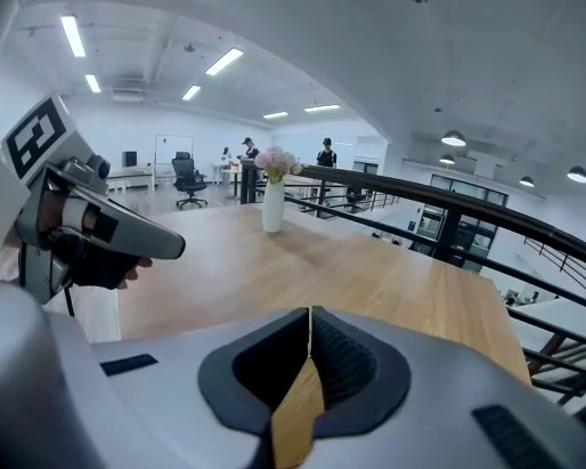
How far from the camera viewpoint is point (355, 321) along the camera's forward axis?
88 millimetres

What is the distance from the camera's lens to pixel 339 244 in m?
0.580

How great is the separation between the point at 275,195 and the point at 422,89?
4.118 meters

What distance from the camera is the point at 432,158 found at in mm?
4237

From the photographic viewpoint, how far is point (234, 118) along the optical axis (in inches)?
205.77

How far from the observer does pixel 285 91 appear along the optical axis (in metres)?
3.929

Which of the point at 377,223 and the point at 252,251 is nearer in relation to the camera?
the point at 252,251

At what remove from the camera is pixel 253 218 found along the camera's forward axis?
29.34 inches

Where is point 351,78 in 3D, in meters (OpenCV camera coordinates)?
(0.776, -2.190, 1.775)

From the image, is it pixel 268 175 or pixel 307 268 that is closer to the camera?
pixel 307 268

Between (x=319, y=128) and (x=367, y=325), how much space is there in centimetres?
595.9

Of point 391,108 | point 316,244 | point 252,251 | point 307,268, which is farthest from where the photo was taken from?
point 391,108

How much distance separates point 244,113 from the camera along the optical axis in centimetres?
522.7

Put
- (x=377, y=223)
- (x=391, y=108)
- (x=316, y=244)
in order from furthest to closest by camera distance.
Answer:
(x=391, y=108)
(x=377, y=223)
(x=316, y=244)

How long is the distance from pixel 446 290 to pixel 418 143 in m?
6.167

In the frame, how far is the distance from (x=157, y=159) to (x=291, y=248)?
5994 millimetres

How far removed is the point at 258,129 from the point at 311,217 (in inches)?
227.96

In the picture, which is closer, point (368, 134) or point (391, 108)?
point (391, 108)

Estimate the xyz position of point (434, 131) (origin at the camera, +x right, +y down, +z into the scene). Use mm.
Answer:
(3999, -2908, 3436)

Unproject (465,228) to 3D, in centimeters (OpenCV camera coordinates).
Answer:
(518.5, -8.7, 372.5)

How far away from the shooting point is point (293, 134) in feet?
16.903

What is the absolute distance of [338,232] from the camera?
2.270 feet

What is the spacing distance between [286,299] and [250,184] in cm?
131.8
